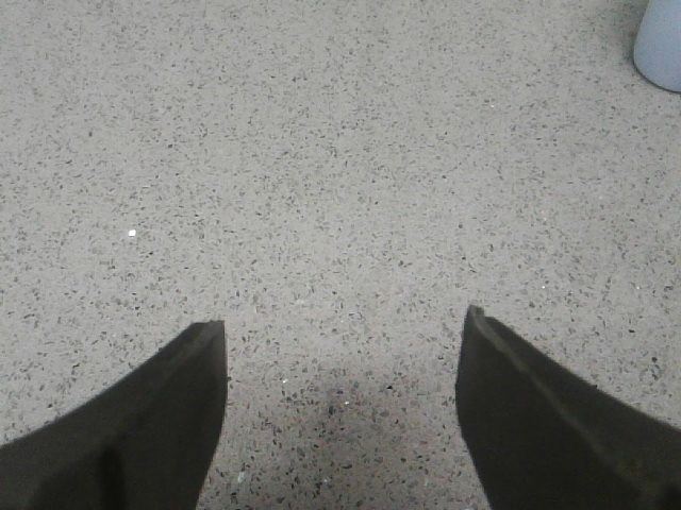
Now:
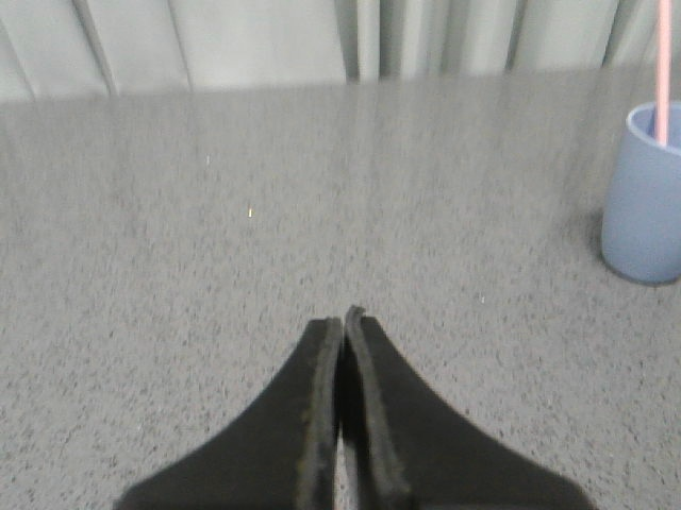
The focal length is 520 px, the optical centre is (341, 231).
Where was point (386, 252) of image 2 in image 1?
[391, 45]
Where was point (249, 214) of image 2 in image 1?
out of view
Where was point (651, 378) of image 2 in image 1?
[654, 196]
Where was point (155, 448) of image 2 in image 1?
[151, 252]
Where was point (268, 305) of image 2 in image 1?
[259, 106]
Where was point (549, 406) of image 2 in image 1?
[544, 222]
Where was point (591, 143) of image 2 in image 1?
out of view
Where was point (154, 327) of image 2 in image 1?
[137, 127]
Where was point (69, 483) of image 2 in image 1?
[70, 283]
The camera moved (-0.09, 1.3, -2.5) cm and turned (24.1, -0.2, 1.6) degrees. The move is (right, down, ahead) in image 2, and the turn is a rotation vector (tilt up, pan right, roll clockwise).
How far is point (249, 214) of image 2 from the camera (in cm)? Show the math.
In image 1: out of view, so can't triangulate
Estimated depth: about 44.0 cm
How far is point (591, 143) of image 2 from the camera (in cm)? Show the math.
In image 1: out of view, so can't triangulate
Estimated depth: about 53.8 cm
